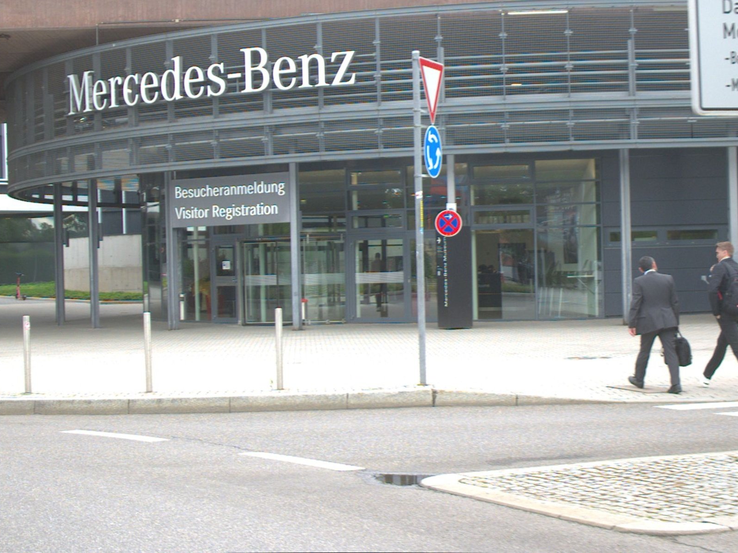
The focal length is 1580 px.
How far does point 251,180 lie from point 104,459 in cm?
2583

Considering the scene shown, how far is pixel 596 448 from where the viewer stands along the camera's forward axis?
13304mm

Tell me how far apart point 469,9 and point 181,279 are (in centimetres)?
1036

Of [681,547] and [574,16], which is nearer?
[681,547]

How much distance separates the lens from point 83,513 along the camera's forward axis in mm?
10024

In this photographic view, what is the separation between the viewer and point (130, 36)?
4159 centimetres

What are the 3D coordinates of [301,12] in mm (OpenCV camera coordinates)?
(-1717, -6679, 40152)

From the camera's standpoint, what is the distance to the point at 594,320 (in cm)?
3745

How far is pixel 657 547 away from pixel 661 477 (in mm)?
2550

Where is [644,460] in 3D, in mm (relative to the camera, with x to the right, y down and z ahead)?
(2163, 1436, 12464)

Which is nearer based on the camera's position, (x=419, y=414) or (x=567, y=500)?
(x=567, y=500)

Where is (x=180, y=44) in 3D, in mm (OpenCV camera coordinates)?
(-4537, -5541, 37988)

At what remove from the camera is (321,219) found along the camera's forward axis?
142 feet

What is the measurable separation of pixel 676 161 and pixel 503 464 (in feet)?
89.7

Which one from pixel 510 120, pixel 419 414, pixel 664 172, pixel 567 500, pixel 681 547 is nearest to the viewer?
pixel 681 547

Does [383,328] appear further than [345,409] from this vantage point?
Yes

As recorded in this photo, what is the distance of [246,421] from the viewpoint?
15998 millimetres

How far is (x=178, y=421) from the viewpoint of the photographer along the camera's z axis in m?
16.2

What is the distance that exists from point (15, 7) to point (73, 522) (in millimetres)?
32442

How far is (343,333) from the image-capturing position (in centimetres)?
3451

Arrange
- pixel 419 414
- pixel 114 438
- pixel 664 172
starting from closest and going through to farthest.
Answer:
pixel 114 438 → pixel 419 414 → pixel 664 172

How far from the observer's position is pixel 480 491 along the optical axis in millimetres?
10915

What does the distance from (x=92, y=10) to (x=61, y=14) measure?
787 mm
